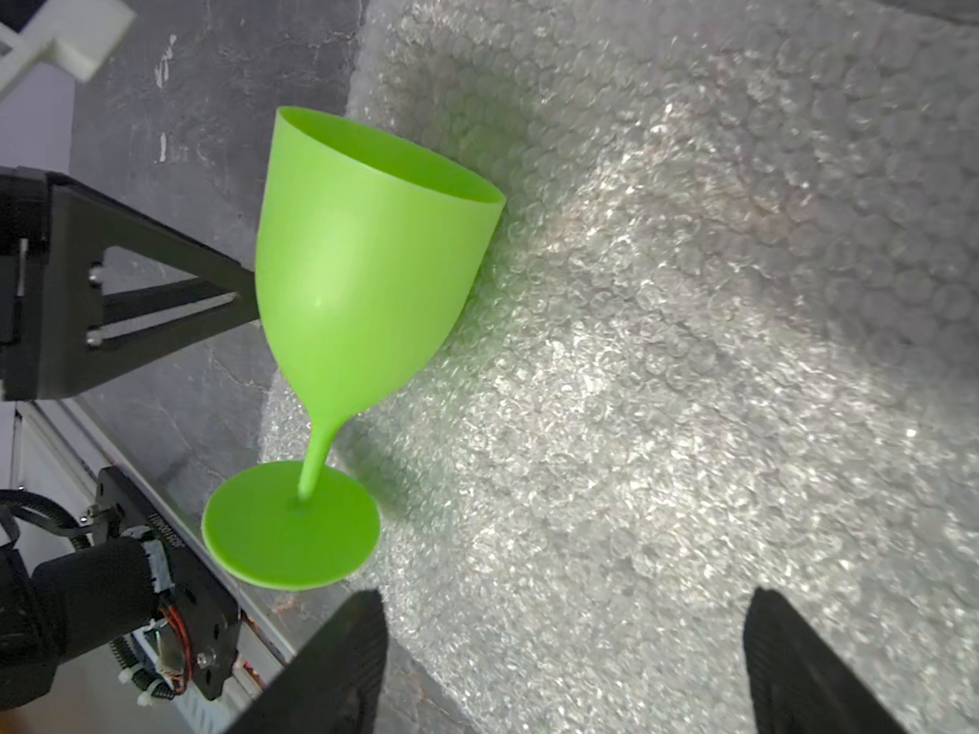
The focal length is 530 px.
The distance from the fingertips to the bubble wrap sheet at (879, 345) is 0.12m.
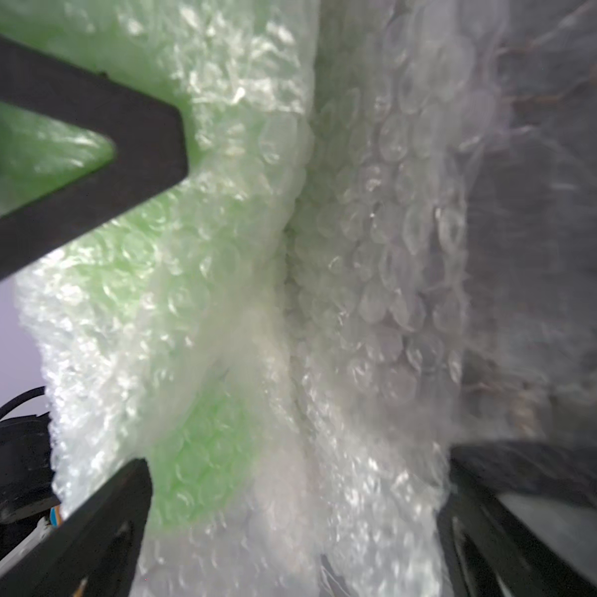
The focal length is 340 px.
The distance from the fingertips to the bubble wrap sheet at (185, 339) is 0.05m.
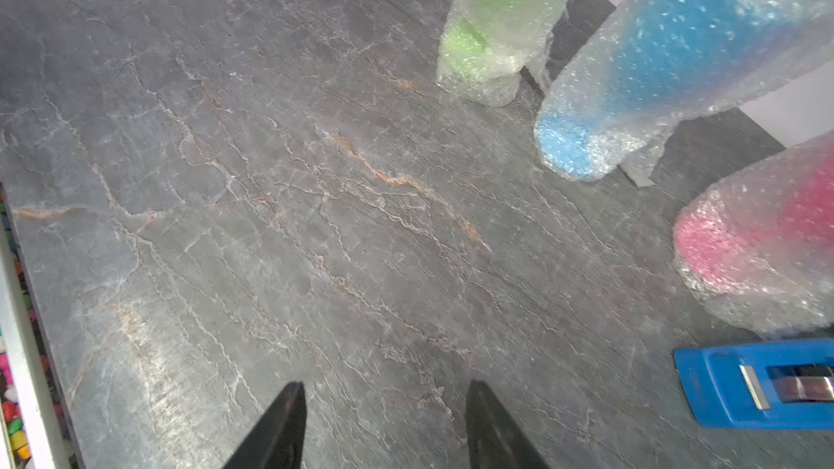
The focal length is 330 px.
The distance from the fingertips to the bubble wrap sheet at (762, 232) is 0.35m.
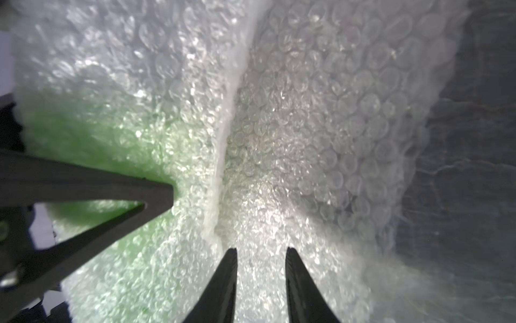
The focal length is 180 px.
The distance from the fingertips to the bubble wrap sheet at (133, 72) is 0.10m.
